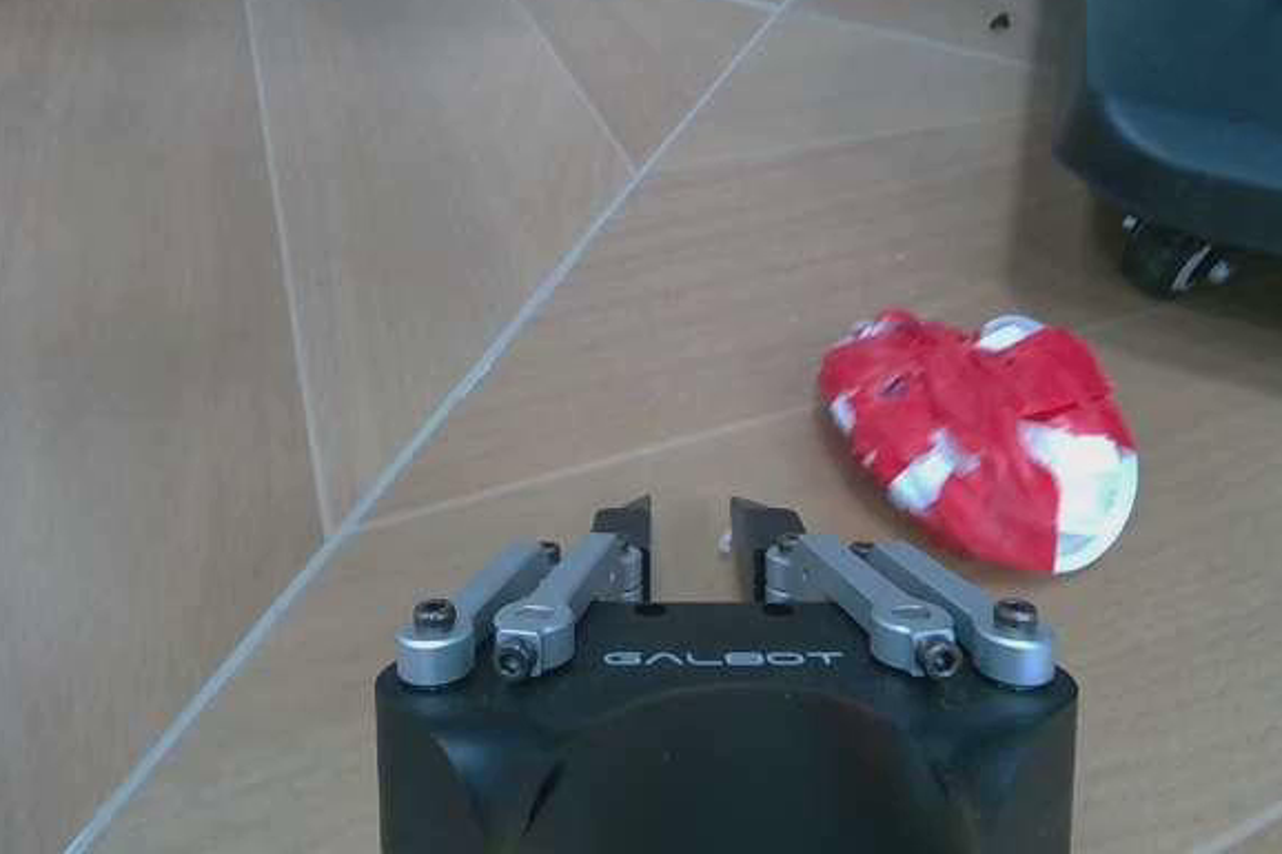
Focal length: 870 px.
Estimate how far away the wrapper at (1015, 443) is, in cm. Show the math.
Actual size ≈ 7.7 cm
Edge pixels: (842, 435), (1137, 450)
Size in pixels = √((1137 - 842)² + (450 - 435)²) = 295 px
Distance = focal length · actual size / size in pixels = 870 · 7.7 / 295 = 22.7 cm
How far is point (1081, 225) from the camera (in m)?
0.355
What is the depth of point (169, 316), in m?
0.283
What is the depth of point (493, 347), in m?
0.282
